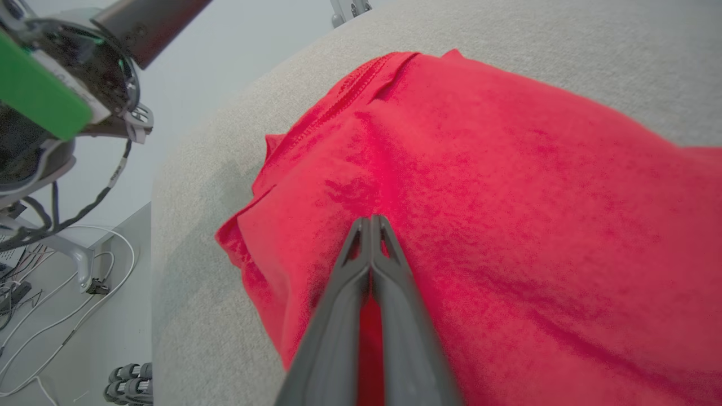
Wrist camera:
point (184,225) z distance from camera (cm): 23.7
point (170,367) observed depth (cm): 15.8
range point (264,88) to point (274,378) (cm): 33.7
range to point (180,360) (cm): 15.9
